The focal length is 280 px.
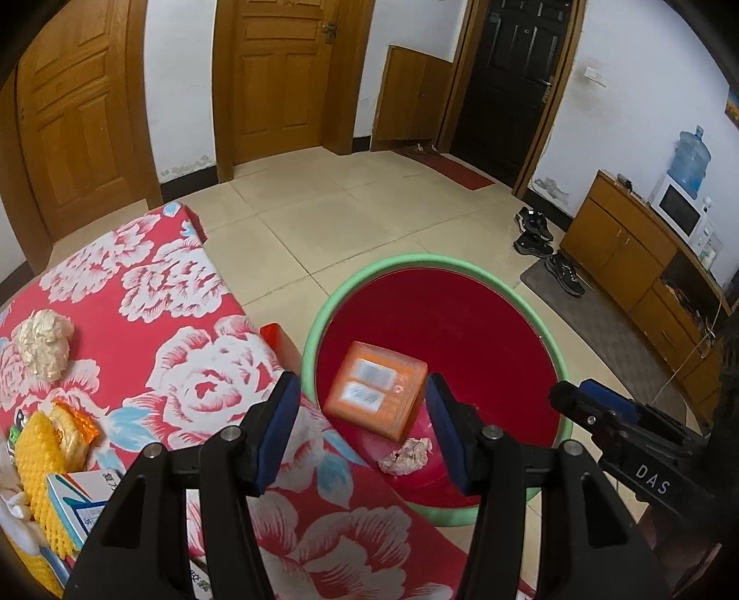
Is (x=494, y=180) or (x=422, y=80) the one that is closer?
(x=422, y=80)

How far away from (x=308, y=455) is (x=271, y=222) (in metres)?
1.219

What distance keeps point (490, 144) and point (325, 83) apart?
4.684 ft

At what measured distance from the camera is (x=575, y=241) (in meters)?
1.240

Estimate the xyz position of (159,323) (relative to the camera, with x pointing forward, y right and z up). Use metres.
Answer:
(0.169, -0.152, -0.013)

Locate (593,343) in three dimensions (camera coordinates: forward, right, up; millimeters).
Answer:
(962, 1013, -168)

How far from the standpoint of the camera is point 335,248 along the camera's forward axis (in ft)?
3.682

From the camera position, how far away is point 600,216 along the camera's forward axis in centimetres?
104.5

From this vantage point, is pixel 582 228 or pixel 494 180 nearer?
pixel 582 228

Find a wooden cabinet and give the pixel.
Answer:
[638,259]

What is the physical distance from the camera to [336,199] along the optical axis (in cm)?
139.0

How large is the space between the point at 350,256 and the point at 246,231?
477 mm

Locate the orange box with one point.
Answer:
[375, 396]

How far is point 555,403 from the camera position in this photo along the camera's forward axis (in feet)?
0.460

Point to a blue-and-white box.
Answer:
[79,508]

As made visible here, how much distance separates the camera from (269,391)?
5.95 inches

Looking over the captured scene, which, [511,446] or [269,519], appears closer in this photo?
[511,446]

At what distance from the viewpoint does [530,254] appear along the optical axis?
51.62 inches

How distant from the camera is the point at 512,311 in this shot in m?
0.275

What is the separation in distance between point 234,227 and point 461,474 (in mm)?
1300
